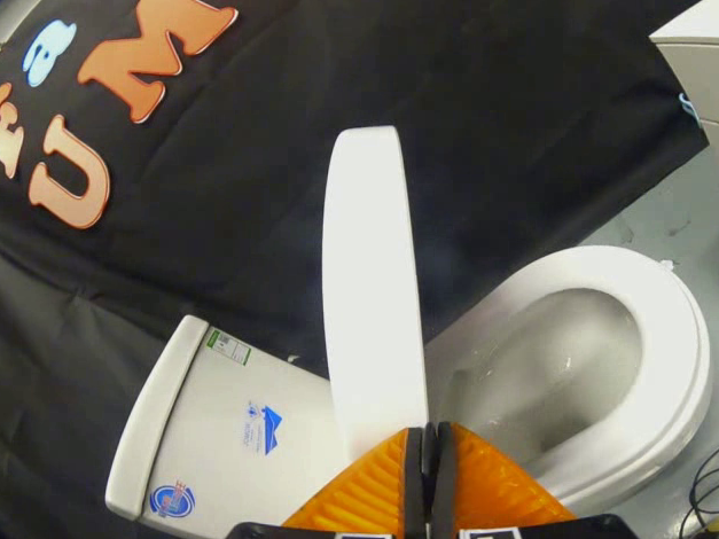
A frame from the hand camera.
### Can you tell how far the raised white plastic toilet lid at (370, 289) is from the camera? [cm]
14.5 cm

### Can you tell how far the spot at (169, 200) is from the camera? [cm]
94.4 cm

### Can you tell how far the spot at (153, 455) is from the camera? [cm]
31.9 cm

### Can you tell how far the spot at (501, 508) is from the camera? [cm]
7.6 cm

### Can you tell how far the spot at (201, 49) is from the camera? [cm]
72.1 cm

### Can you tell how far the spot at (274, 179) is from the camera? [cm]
93.5 cm

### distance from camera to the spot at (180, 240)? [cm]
101.8 cm

